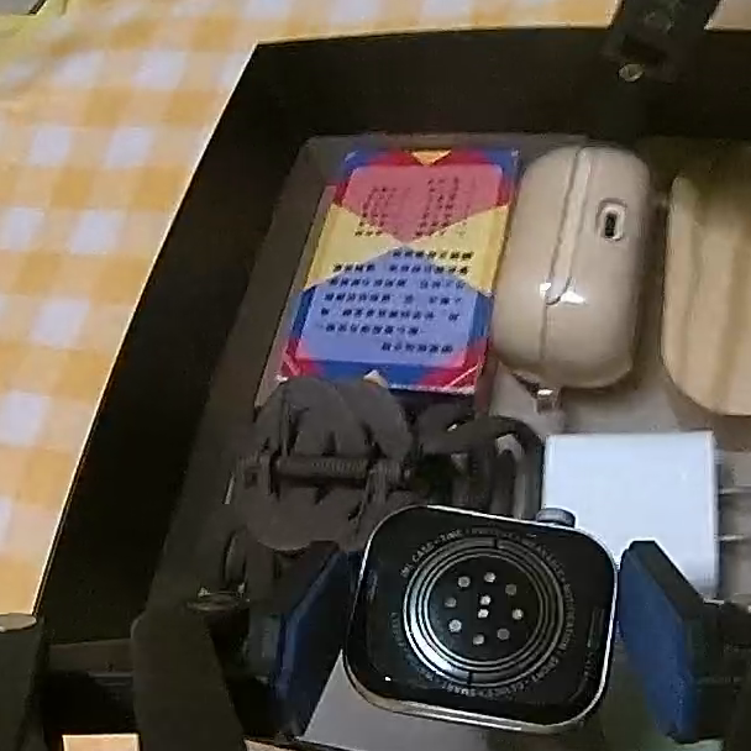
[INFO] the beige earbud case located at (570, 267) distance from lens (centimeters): 23.6
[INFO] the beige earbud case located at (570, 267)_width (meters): 0.038
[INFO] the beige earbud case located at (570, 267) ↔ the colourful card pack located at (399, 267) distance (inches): 2.3
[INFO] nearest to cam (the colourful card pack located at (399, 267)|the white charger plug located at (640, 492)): white charger plug
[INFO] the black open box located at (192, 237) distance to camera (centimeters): 24.5
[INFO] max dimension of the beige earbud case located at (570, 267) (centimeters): 6.9
